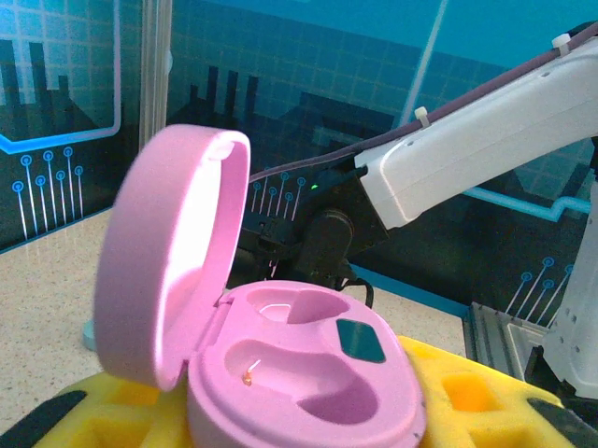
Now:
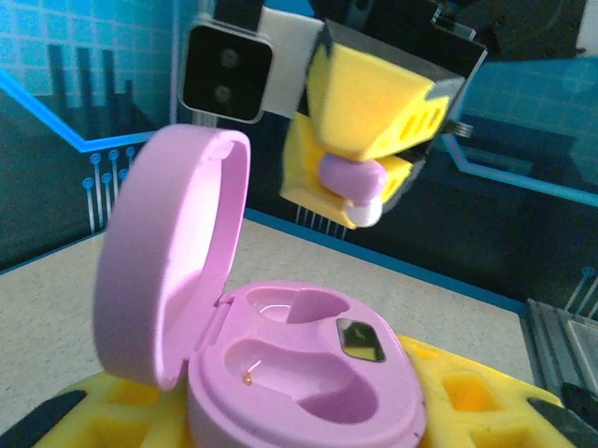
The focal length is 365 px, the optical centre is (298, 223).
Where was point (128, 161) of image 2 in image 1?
[67, 162]
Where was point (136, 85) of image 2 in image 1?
[72, 81]
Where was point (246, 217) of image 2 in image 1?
hidden
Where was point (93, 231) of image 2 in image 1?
[27, 238]
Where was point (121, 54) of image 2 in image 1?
[52, 47]
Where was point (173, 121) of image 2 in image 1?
[117, 119]
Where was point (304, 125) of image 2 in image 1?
hidden
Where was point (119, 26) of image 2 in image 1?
[48, 16]
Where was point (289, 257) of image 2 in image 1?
hidden
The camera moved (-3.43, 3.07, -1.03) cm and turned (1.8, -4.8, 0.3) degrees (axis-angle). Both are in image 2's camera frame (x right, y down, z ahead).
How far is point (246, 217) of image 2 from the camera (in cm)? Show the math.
Match in image 1: hidden, so can't triangulate
Estimated depth ~ 80.4 cm
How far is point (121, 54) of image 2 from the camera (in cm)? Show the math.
Match in image 1: (52, 47)
Lens distortion: small
With the camera's turn undone = (52, 47) rotated by (-1.8, 4.8, -0.3) degrees = (96, 70)
Parallax in x = 96 - 121 = -25 px
Pixels from centre = 96 - 298 = -202 px
Depth = (focal length * move right - pixels from centre * move ahead) / parallax = (365 * (-3.43) - (-202) * (-1.03)) / (-25) = (-1251.95 - 208.06) / (-25) = -1460.01 / (-25) = 58.4 cm
